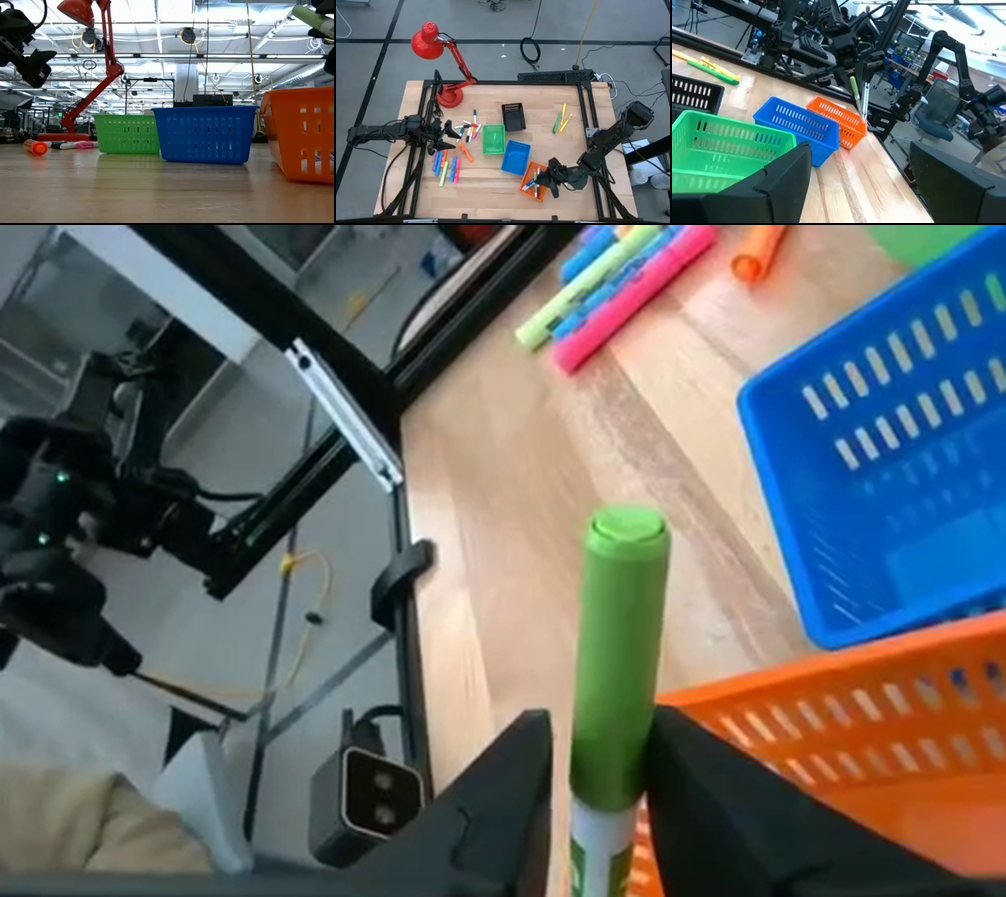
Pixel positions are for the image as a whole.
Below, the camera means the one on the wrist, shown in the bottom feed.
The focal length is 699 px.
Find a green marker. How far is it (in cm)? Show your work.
Pixel: (618, 634)
Edge pixels: (570, 749), (644, 754)
Size in pixels = sqrt((644 - 570)^2 + (754 - 749)^2) = 74 px
Real size: about 1.0 cm
Depth = focal length * real size / size in pixels = 699 * 1.0 / 74 = 9.4 cm
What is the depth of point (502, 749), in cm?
8.7
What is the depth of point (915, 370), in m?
0.221
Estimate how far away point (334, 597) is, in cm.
259.5
